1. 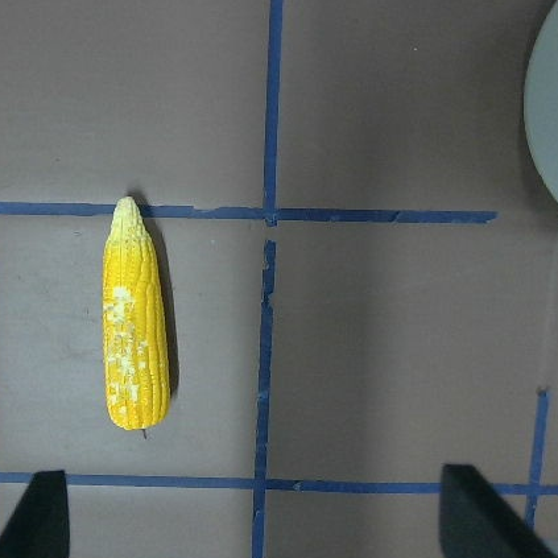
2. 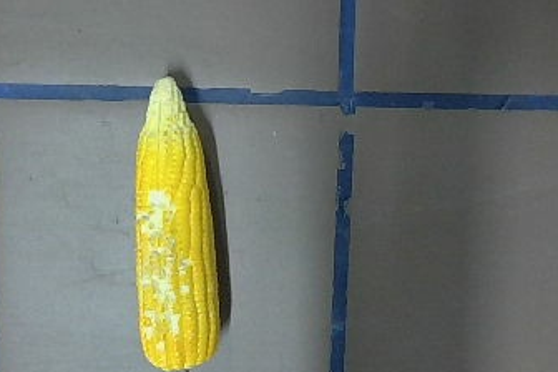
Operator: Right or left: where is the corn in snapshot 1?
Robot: left
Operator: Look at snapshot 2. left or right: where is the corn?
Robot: left
